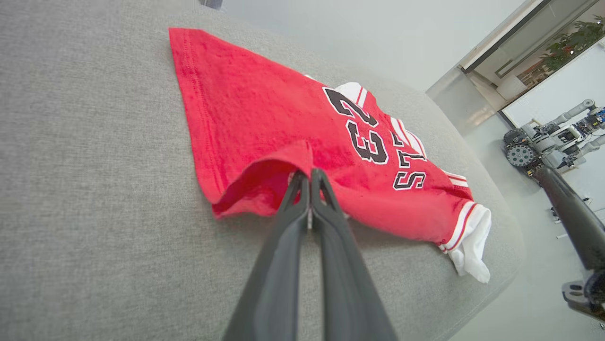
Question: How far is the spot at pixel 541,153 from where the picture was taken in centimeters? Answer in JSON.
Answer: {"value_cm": 200.9}

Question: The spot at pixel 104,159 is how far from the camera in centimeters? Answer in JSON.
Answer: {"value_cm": 15.0}

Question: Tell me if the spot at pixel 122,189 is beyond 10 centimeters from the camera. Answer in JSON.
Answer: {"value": true}

